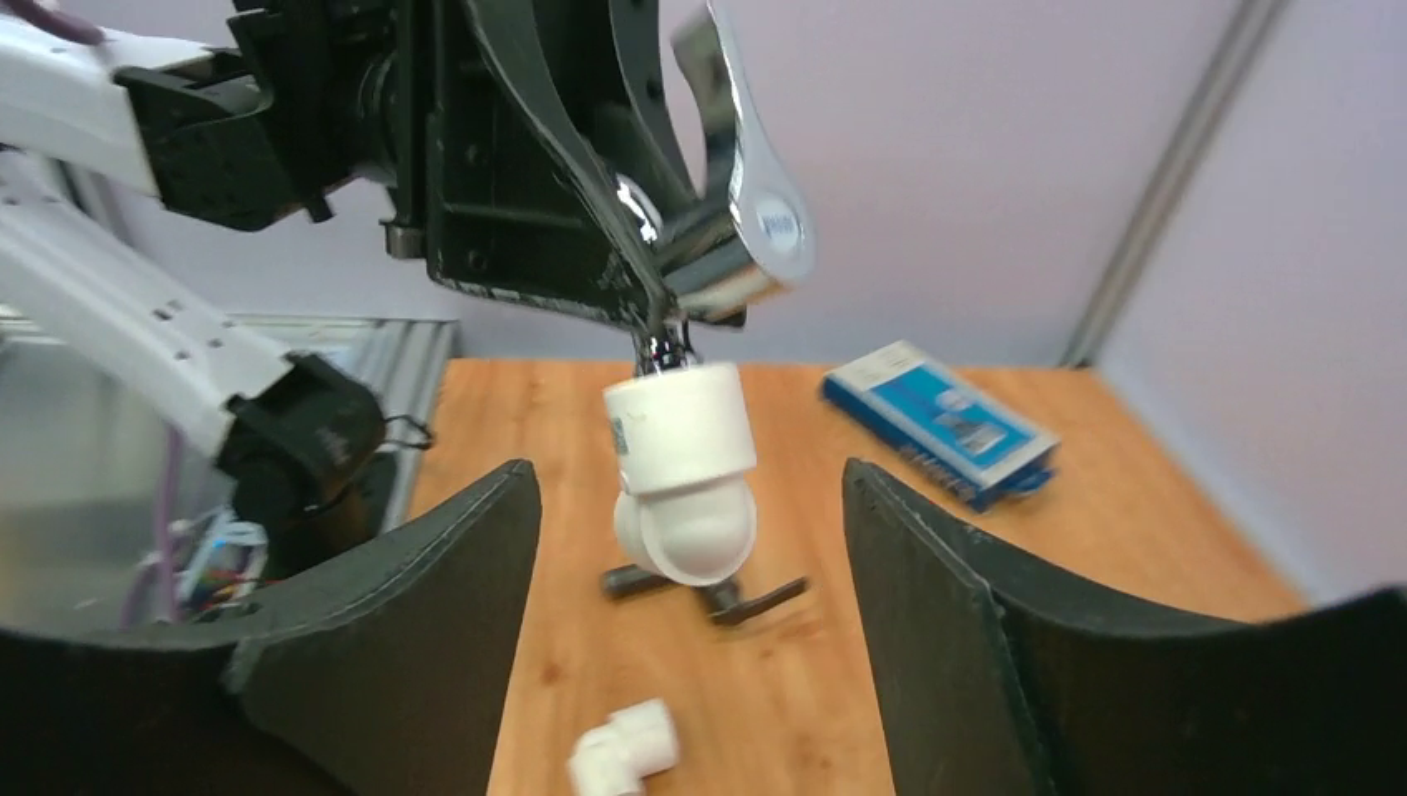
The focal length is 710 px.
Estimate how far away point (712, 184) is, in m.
0.16
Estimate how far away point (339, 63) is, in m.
0.26
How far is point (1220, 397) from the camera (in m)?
0.68
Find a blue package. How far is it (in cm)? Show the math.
Pixel: (979, 448)
Opposite edges: (844, 365), (1039, 488)
Size in pixels = √((1039 - 844)² + (488 - 365)²) = 231 px
Physical size ≈ 20.7 cm
Distance = focal length × physical size / size in pixels = 710 × 20.7 / 231 = 63.6 cm
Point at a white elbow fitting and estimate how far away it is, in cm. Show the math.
Pixel: (686, 451)
Opposite edges: (676, 369), (692, 584)
Size in pixels = √((692 - 676)² + (584 - 369)²) = 216 px
Physical size ≈ 5.7 cm
Distance = focal length × physical size / size in pixels = 710 × 5.7 / 216 = 18.7 cm
